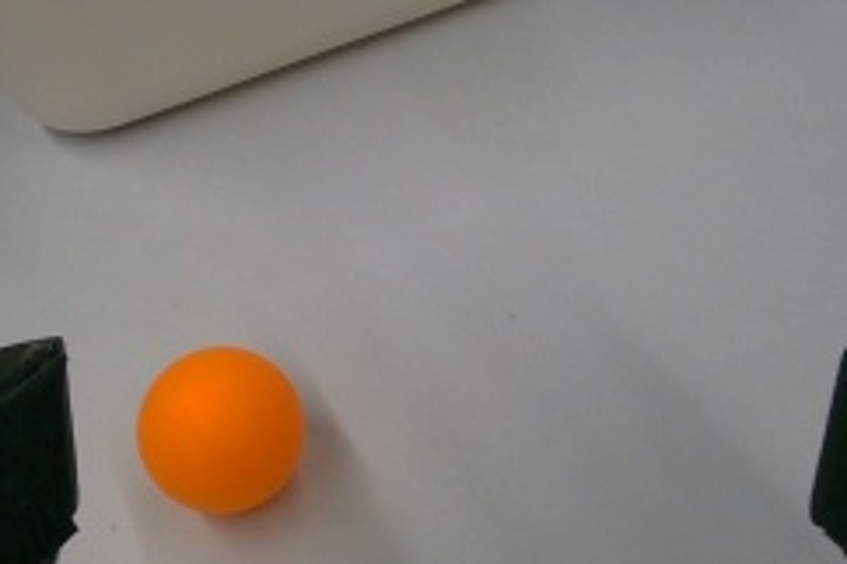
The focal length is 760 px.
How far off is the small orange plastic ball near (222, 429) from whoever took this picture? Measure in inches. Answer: Around 6.8 inches
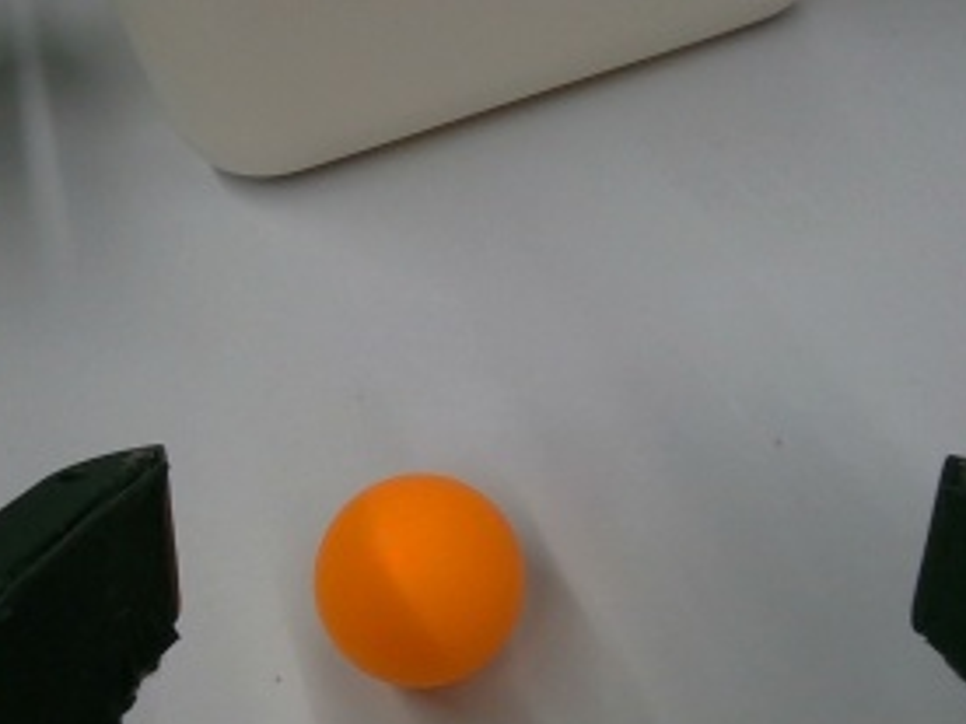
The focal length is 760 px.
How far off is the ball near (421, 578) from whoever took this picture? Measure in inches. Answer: Around 5.2 inches
